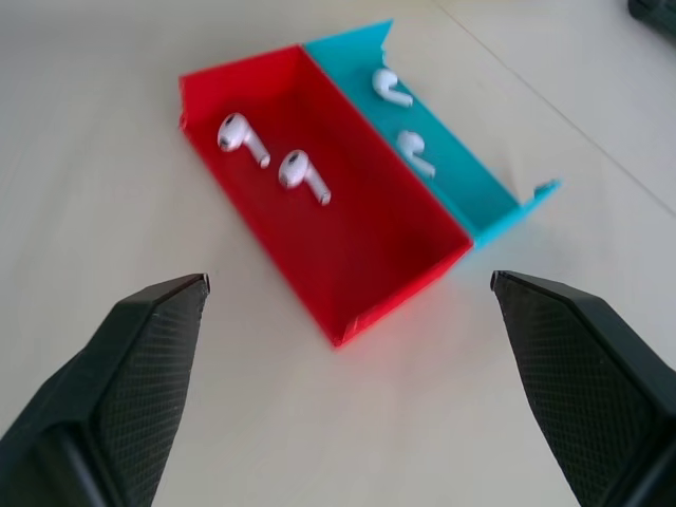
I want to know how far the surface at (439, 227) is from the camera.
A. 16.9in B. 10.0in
B.
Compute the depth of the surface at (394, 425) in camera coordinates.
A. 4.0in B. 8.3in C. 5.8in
B.
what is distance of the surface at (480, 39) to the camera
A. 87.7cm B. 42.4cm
B.
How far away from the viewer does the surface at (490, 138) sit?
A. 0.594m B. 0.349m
B.
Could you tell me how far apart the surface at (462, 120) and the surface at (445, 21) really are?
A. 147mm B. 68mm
A.
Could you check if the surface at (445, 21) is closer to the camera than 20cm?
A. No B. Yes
A.
